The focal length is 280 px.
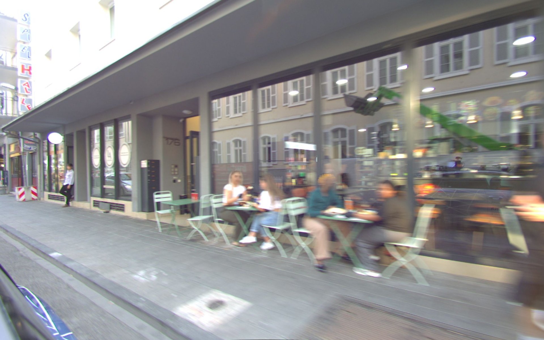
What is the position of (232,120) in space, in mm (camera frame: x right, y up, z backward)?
(-880, 1163, -7001)

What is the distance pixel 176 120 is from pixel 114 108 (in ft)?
7.38

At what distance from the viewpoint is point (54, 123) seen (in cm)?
1236

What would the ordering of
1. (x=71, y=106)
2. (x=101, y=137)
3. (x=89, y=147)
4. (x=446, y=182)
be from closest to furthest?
(x=446, y=182) → (x=71, y=106) → (x=101, y=137) → (x=89, y=147)

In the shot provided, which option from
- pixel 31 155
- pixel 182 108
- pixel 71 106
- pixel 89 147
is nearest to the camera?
pixel 182 108

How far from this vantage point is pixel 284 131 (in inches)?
381

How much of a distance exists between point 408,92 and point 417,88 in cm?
16

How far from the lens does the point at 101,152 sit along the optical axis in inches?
400

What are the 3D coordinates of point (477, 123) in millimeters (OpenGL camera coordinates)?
(5789, 1235, -7795)

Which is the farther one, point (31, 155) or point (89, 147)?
point (31, 155)

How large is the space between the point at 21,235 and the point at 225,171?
5.29 meters

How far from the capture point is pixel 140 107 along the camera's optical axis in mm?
8346

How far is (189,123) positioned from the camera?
9.38m

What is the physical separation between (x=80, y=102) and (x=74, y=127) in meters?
4.16

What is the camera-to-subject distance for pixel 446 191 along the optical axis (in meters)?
6.98

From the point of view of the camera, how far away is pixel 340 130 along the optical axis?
17.1 metres

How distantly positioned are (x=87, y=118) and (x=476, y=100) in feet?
42.6

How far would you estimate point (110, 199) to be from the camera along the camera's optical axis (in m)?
9.87

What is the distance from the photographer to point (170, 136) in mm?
8835

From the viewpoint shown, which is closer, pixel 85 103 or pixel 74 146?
pixel 85 103

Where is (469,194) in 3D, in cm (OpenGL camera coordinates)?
(471, -59, -661)

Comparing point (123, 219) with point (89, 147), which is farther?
point (89, 147)

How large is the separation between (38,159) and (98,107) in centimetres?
896
